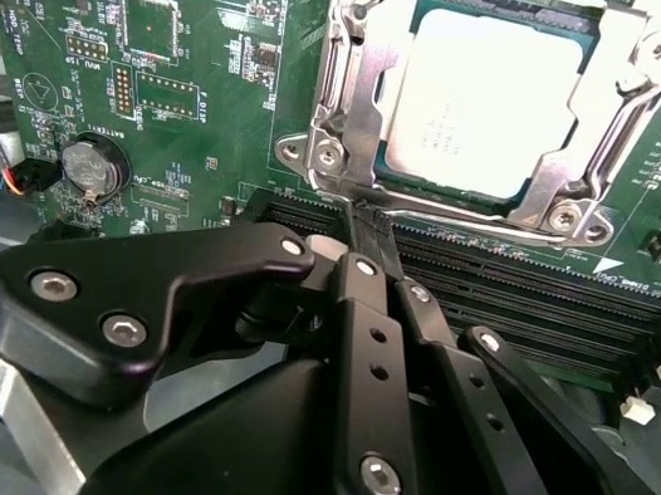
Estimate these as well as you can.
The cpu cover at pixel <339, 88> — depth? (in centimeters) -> 13.3
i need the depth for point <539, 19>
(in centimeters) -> 11.6
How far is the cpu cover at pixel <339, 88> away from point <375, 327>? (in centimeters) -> 6.9
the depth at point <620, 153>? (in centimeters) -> 12.8
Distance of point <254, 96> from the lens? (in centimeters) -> 14.6
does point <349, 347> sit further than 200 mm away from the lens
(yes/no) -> no
